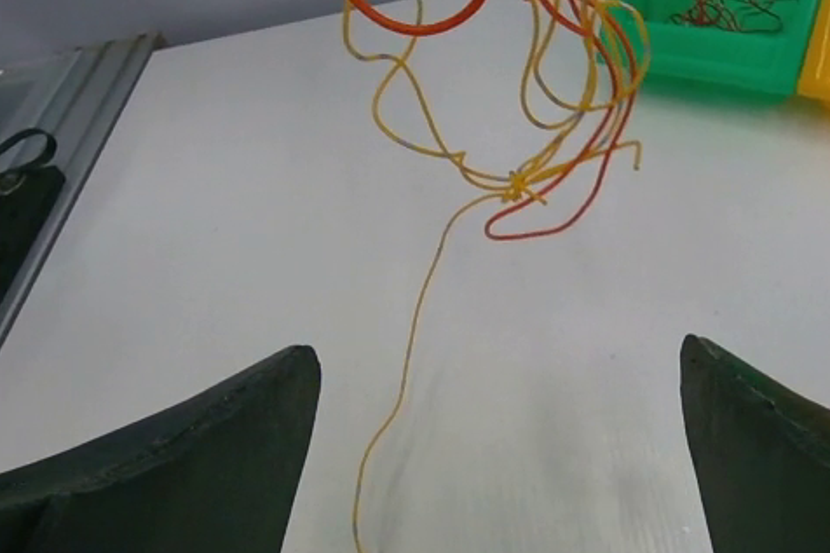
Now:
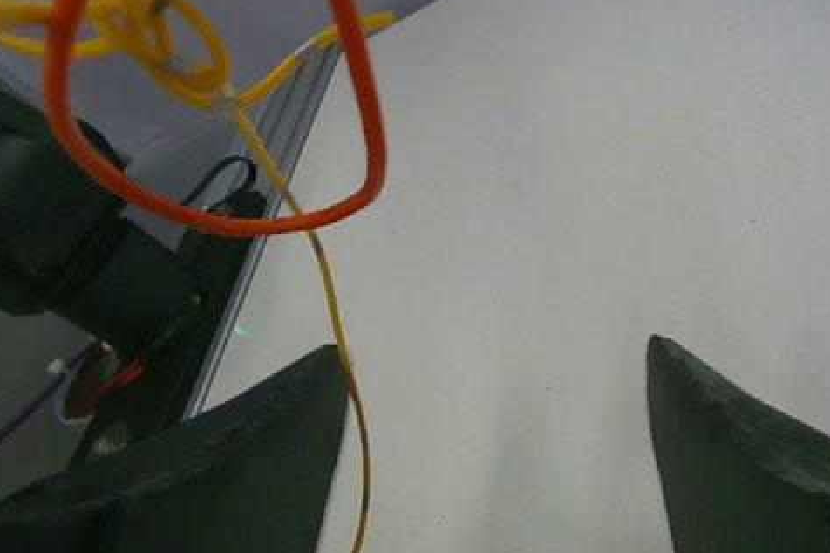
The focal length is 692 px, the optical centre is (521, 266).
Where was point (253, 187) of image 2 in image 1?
[51, 162]
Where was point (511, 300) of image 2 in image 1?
[321, 306]
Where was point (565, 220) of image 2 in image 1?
[371, 252]
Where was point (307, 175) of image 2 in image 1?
[113, 163]
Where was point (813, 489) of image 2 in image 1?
on the gripper
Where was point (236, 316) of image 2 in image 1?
[23, 284]
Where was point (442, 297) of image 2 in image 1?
[257, 295]
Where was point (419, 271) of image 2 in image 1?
[236, 271]
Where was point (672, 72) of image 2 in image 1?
[464, 157]
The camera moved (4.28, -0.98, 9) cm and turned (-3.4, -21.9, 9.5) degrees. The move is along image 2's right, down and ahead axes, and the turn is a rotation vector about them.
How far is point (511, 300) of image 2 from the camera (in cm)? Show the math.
Match in image 1: (321, 306)
Lens distortion: small
Corrected for the turn = (321, 306) rotated by (3.4, 21.9, -9.5) degrees = (596, 274)
Disparity in x = 596 − 511 = 85 px
Pixels from centre = 596 − 521 = 75 px
Depth = (focal length × move right − pixels from centre × move ahead) / disparity = (692 × 4.28 − 75 × 9) / 85 = (2961.76 − 675) / 85 = 2286.76 / 85 = 26.9 cm
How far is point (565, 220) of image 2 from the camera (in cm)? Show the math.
Match in image 1: (371, 252)
Lens distortion: small
Corrected for the turn = (371, 252) rotated by (3.4, 21.9, -9.5) degrees = (634, 214)
Disparity in x = 634 − 565 = 69 px
Pixels from centre = 634 − 521 = 113 px
Depth = (focal length × move right − pixels from centre × move ahead) / disparity = (692 × 4.28 − 113 × 9) / 69 = (2961.76 − 1017) / 69 = 1944.76 / 69 = 28.2 cm
